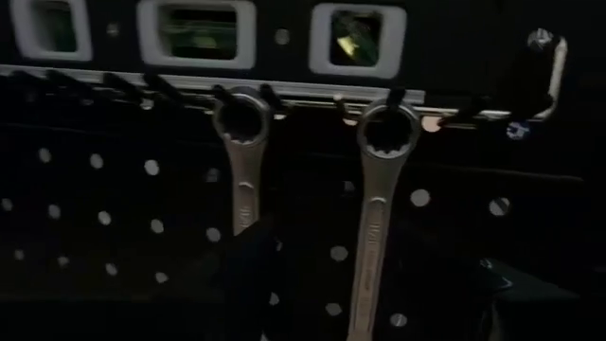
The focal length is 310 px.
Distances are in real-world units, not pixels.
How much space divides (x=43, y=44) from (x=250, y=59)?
0.084 meters

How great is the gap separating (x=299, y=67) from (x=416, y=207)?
0.077m

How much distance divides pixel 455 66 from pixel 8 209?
0.245 m

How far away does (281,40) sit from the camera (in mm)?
109

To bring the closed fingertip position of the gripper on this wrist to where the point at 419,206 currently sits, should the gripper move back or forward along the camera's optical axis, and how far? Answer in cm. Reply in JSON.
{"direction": "forward", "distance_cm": 2.5}

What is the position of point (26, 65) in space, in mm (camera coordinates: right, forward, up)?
(-111, 122, 43)

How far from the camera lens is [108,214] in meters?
0.167

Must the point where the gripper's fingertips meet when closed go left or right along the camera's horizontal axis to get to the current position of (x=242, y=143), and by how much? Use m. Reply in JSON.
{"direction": "left", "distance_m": 0.034}

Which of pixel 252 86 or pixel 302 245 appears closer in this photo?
pixel 252 86

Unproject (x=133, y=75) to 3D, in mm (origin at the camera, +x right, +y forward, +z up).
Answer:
(-66, 118, 38)

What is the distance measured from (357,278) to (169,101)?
0.117 m

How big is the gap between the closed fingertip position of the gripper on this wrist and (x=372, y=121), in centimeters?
3.9

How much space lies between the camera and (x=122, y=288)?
178 millimetres

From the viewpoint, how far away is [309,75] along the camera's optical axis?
4.35 inches

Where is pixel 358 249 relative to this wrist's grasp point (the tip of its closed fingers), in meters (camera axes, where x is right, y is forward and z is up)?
(0.012, 0.022, -0.014)

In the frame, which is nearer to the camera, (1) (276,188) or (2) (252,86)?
(2) (252,86)

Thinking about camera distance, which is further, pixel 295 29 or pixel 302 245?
pixel 302 245

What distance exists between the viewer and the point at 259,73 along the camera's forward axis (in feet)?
0.369

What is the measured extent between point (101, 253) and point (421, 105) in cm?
18.4

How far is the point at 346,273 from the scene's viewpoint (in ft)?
0.491

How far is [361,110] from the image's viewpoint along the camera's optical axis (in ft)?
0.370

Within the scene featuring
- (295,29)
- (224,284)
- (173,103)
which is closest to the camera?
(224,284)

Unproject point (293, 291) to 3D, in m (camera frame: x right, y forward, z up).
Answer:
(-0.006, 0.158, -0.061)

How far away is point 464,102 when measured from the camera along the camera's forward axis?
0.109 m

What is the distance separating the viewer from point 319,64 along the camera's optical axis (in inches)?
4.30

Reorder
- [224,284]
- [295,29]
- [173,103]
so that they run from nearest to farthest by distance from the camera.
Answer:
[224,284] → [295,29] → [173,103]
